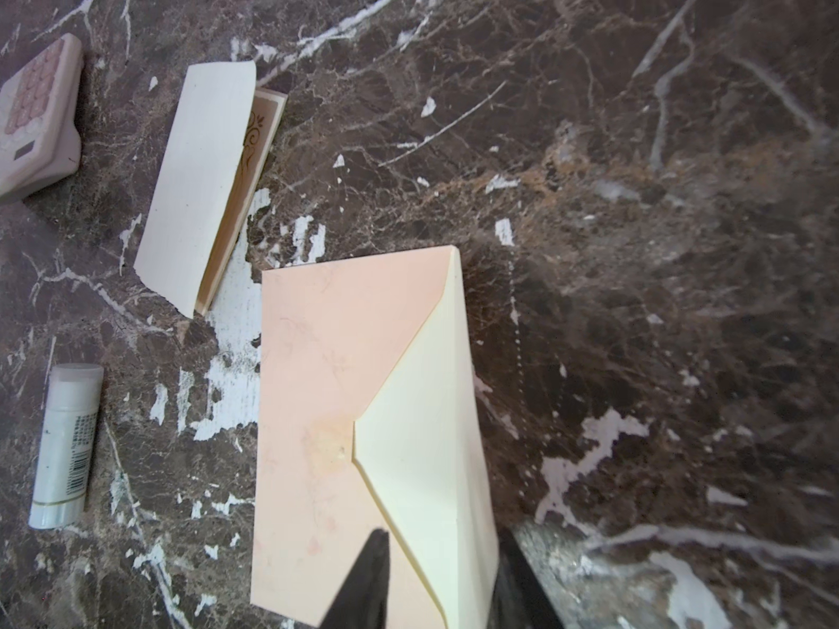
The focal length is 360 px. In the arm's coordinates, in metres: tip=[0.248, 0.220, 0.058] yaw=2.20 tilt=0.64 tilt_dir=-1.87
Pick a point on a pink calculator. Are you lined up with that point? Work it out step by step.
Pink calculator: at (32, 139)
Spot straight below the gripper: (487, 456)
Error right in the image ≈ -0.347 m
Error up in the image ≈ 0.184 m
Image right, in the arm's axes = (cos(yaw), sin(yaw)) = (cos(2.20), sin(2.20)) = (-0.589, 0.808)
Image up, in the arm's axes = (-sin(yaw), cos(yaw)) = (-0.808, -0.589)
Move = error right * image right + error up * image up = -0.347 * (-0.589, 0.808) + 0.184 * (-0.808, -0.589) = (0.056, -0.389) m
Target = tip + move = (0.248, 0.220) + (0.056, -0.389) = (0.304, -0.169) m
Length of the move = sqrt(0.056^2 + (-0.389)^2) = 0.393 m
Lined up (within 0.02 m)? 0.393 >= 0.02, so no
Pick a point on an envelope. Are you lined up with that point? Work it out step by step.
Envelope: at (368, 431)
Spot straight below the gripper: (487, 456)
Error right in the image ≈ -0.056 m
Error up in the image ≈ 0.003 m
Image right, in the arm's axes = (cos(yaw), sin(yaw)) = (cos(2.20), sin(2.20)) = (-0.589, 0.808)
Image up, in the arm's axes = (-sin(yaw), cos(yaw)) = (-0.808, -0.589)
Move = error right * image right + error up * image up = -0.056 * (-0.589, 0.808) + 0.003 * (-0.808, -0.589) = (0.031, -0.047) m
Target = tip + move = (0.248, 0.220) + (0.031, -0.047) = (0.279, 0.173) m
Length of the move = sqrt(0.031^2 + (-0.047)^2) = 0.056 m
Lined up (within 0.02 m)? 0.056 >= 0.02, so no
